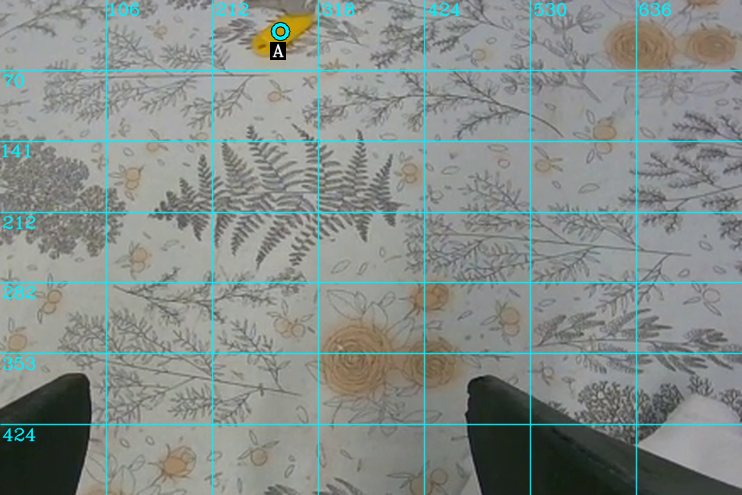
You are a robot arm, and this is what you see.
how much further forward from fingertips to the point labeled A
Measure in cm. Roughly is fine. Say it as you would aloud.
thirty-five centimetres
